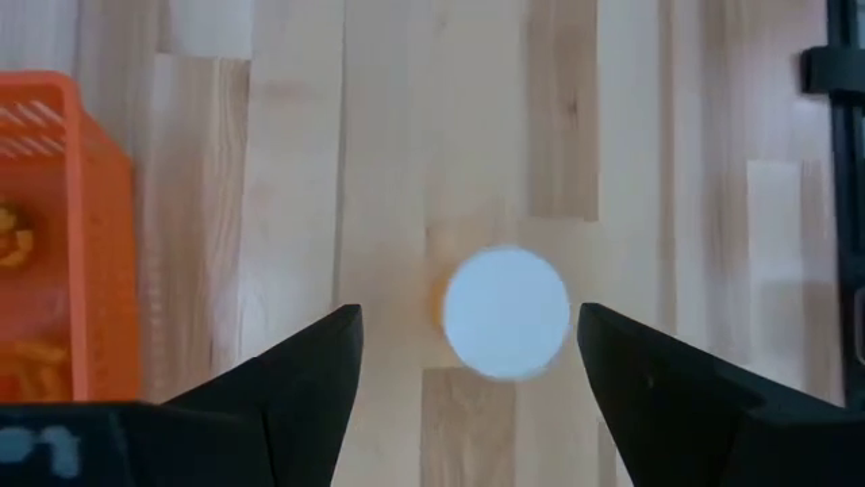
open gripper how much for the standing pill bottle in cm? Round it.

5

